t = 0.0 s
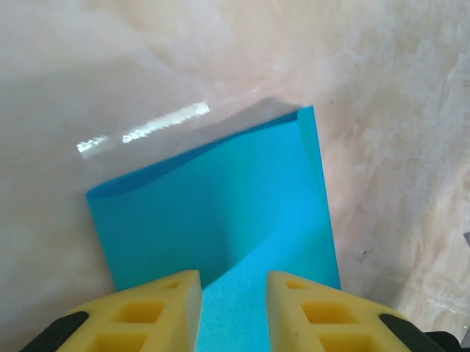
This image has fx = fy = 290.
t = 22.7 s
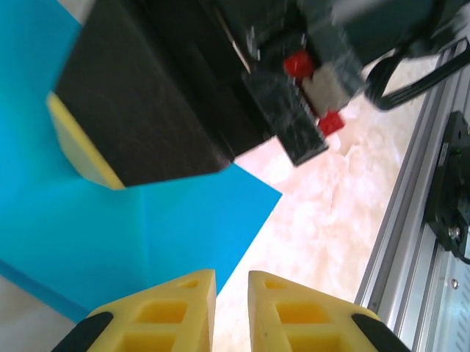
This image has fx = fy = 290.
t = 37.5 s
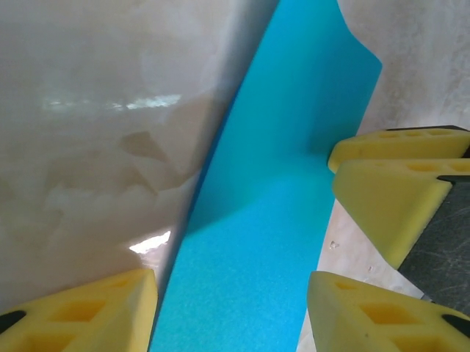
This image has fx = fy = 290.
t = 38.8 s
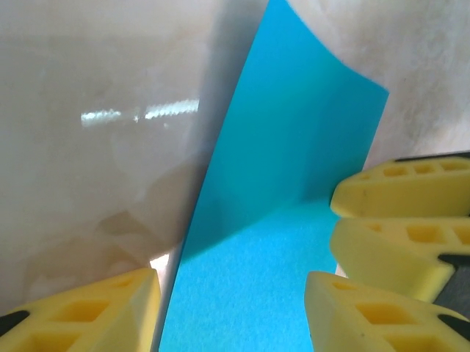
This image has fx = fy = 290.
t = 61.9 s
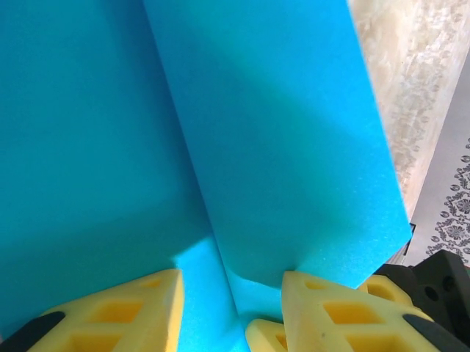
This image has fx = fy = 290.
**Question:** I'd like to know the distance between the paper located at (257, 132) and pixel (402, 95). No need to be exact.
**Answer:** 8 in

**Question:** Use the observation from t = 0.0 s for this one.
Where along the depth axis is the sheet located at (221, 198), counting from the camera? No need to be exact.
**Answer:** 4 in

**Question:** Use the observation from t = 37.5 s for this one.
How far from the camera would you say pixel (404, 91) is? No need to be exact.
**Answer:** 8 in

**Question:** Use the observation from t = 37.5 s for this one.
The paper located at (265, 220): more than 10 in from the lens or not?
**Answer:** No

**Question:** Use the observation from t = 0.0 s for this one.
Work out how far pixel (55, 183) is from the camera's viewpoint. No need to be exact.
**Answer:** 3 in

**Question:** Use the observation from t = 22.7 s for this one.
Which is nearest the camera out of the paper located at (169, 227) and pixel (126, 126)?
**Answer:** Pixel (126, 126)

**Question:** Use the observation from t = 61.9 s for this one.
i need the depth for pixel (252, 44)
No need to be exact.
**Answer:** 3 in

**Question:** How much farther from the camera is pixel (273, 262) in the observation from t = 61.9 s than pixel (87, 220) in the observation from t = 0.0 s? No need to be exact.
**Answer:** 1 in

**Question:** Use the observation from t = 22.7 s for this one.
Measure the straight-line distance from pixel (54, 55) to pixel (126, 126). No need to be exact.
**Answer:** 3 in

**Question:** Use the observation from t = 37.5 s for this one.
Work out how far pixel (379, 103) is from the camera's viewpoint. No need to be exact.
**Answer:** 7 in

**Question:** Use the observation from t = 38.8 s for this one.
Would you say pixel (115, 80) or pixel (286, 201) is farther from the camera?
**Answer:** Pixel (286, 201)

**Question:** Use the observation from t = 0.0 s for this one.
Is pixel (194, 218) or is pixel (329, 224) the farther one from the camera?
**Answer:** Pixel (329, 224)

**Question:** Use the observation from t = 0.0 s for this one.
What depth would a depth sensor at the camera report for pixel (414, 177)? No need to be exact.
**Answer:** 7 in

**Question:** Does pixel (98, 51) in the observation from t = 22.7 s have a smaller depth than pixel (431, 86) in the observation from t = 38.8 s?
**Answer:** Yes

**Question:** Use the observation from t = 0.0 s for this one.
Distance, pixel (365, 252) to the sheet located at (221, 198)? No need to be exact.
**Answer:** 4 in

